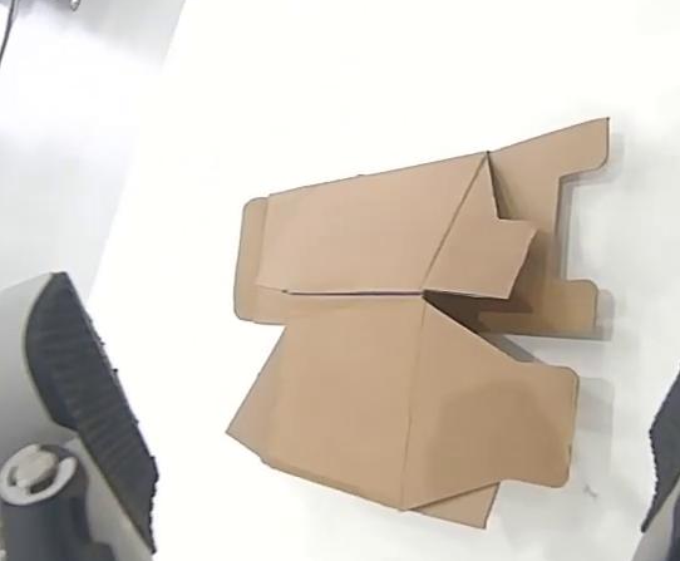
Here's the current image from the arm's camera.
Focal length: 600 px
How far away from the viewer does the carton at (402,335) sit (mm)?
Close to 228 mm.
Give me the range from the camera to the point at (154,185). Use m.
Its depth is about 0.499 m.
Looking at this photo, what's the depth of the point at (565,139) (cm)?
It's 22.7 cm away.
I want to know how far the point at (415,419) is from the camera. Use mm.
The point at (415,419) sits about 217 mm away.
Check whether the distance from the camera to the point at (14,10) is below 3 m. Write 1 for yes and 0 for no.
0
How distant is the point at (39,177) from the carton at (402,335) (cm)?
Straight line: 292.8 cm.
